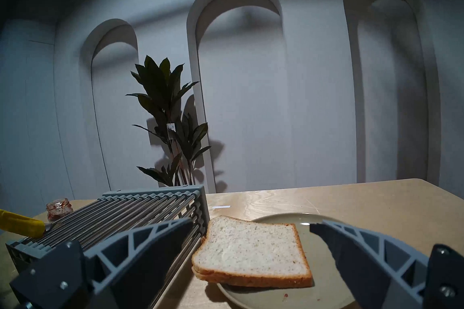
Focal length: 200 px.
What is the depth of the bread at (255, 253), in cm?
23.5
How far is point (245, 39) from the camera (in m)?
1.649
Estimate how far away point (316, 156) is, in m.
1.609
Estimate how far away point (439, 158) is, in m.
1.478
